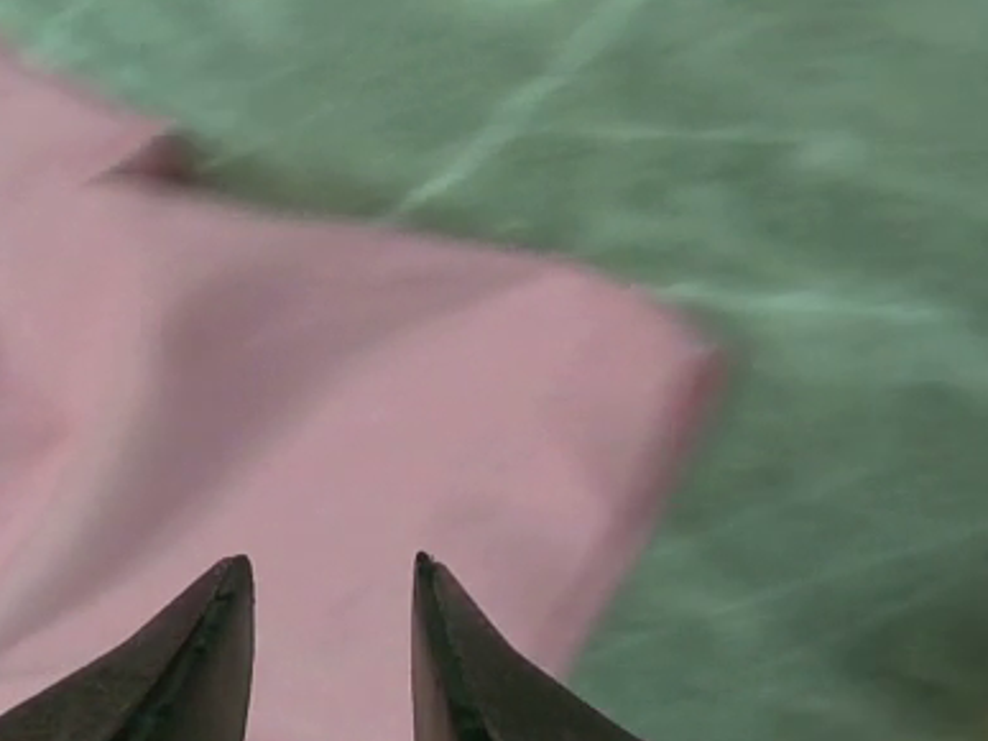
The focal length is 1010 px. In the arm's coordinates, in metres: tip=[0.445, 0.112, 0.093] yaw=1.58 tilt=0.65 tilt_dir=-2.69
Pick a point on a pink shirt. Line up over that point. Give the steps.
Pink shirt: at (39, 361)
Going straight down, the gripper lands at: (450, 450)
Offset right in the picture ≈ -0.102 m
Offset up in the picture ≈ 0.014 m
Picture right, in the arm's axes = (cos(yaw), sin(yaw)) = (cos(1.58), sin(1.58)) = (-0.009, 1.000)
Picture up, in the arm's axes = (-sin(yaw), cos(yaw)) = (-1.000, -0.009)
Move = offset right · picture right + offset up · picture up = -0.102 · (-0.009, 1.000) + 0.014 · (-1.000, -0.009) = (-0.013, -0.102) m
Goal = tip + move = (0.445, 0.112) + (-0.013, -0.102) = (0.432, 0.010) m
Distance to move = √((-0.013)² + (-0.102)²) = 0.103 m
Already lined up (within 0.02 m)? 0.103 ≥ 0.02, so no
